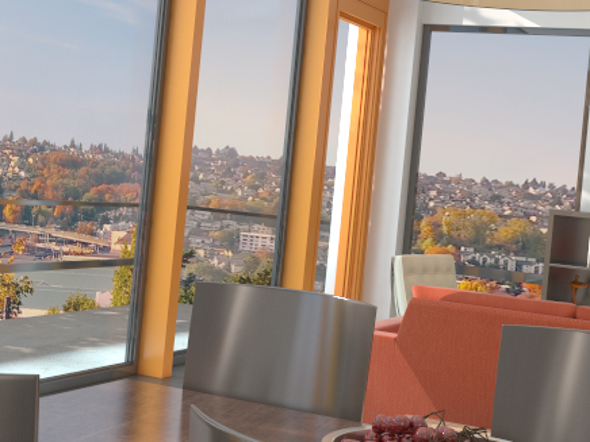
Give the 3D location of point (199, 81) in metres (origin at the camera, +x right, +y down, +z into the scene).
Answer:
(-0.59, -0.86, 7.40)

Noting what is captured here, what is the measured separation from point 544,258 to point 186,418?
6542 millimetres

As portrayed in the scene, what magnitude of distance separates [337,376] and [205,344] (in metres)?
0.34

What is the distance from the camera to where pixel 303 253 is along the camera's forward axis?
872cm

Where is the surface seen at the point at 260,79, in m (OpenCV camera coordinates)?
(-0.24, -0.97, 8.18)

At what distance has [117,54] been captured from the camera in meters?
6.51

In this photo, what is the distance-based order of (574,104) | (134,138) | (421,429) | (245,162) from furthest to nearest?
(574,104)
(245,162)
(134,138)
(421,429)

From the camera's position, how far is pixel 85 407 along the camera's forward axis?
2.58 m

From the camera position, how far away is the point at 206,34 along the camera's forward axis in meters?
7.42

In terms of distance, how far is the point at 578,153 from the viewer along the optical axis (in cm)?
944

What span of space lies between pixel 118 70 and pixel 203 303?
3.79m

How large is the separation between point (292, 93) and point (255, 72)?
0.65 m

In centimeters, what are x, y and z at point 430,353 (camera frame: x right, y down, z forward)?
(54, 53, 482)

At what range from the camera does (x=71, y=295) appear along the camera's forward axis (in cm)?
635

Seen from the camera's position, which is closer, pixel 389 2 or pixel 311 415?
pixel 311 415

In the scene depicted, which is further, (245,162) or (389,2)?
(389,2)

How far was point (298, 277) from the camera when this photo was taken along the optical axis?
28.7ft

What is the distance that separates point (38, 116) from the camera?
233 inches

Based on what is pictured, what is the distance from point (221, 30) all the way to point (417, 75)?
2.74 meters

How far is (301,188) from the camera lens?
873 centimetres

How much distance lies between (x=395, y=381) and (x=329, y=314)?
205 centimetres

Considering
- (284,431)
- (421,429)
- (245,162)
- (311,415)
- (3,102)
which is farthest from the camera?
(245,162)

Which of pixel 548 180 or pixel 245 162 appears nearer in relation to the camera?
pixel 245 162
